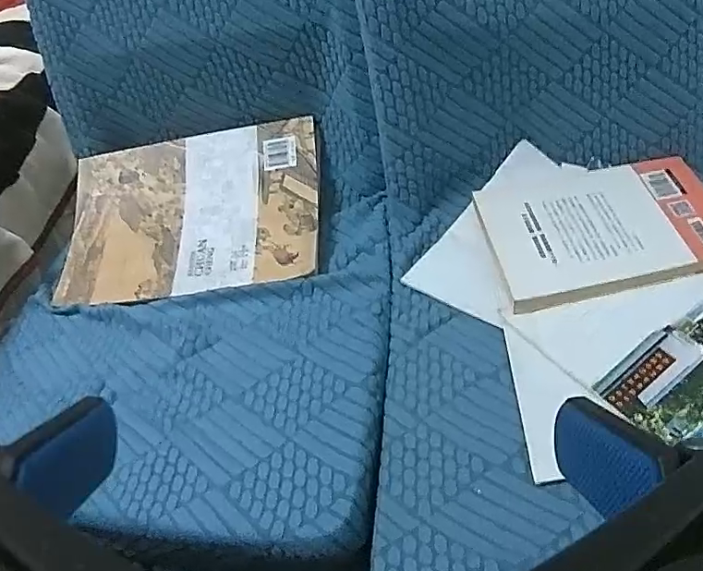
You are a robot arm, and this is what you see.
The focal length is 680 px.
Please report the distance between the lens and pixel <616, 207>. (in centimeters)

roughly 55.3 centimeters

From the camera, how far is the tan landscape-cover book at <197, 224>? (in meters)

roughly 0.641 meters

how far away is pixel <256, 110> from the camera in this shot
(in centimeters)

roughly 64.8 centimeters

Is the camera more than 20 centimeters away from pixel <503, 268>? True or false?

true

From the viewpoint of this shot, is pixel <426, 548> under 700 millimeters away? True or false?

true

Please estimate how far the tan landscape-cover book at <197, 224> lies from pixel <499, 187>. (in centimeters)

roughly 28.2 centimeters

